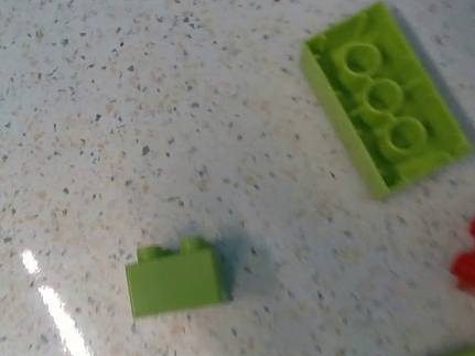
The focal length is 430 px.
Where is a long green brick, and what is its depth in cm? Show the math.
Position in the image: (384, 96)
Opposite edges: (339, 22), (425, 177)
Span in the image = √((425 - 339)² + (177 - 22)²) = 177 px
Actual span ≈ 6.4 cm
Distance = focal length · actual span / span in the image = 430 · 6.4 / 177 = 15.5 cm
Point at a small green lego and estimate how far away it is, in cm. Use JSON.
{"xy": [177, 276], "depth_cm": 14.9}
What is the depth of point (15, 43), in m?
0.204
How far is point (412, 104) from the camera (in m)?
0.154
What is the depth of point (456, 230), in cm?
16.2
